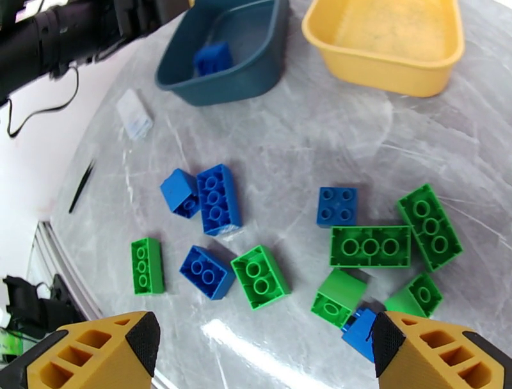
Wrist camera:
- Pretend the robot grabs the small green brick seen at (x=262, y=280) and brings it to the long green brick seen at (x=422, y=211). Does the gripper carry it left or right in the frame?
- right
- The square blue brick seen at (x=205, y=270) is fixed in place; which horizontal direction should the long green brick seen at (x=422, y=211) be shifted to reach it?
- left
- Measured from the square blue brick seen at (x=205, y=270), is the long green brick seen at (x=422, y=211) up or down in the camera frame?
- up
